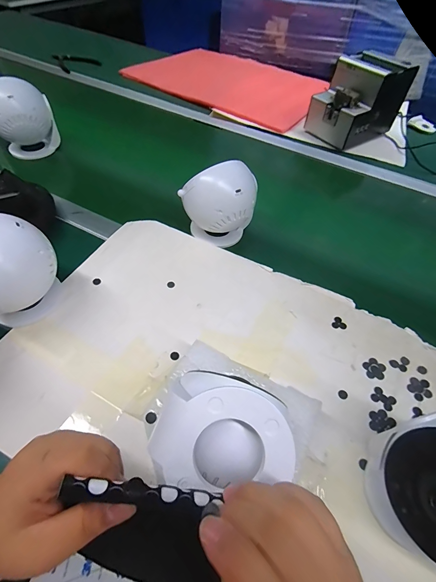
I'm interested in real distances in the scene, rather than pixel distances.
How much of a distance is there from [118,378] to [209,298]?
154 millimetres

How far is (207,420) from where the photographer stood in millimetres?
197

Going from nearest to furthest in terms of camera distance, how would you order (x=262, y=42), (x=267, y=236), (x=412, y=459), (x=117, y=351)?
(x=412, y=459), (x=117, y=351), (x=262, y=42), (x=267, y=236)

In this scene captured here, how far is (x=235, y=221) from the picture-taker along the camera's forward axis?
429mm

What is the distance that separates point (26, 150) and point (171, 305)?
47.5 centimetres

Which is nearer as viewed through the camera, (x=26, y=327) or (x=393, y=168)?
(x=26, y=327)

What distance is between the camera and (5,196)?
437 mm

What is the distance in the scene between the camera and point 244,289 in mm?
425

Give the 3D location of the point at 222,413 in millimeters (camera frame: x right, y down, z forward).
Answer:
(3, 81, 198)

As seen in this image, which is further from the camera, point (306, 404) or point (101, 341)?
point (101, 341)

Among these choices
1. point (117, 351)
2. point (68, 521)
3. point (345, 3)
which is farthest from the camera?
point (345, 3)

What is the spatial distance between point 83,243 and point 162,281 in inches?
5.58

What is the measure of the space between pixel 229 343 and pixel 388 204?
1.040 m

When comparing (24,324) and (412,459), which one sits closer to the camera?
(412,459)

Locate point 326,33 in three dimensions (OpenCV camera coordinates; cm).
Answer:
(32.3, -76.5, 88.5)

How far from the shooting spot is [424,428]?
9.38 inches

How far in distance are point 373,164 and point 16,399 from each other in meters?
0.790

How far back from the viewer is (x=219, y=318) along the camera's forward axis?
0.396 metres

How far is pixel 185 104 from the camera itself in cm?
82.2

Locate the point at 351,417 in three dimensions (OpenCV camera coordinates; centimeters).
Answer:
(14.7, 13.9, 32.9)

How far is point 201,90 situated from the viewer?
879 mm

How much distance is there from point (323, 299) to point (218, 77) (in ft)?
2.786

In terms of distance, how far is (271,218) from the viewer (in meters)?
1.268
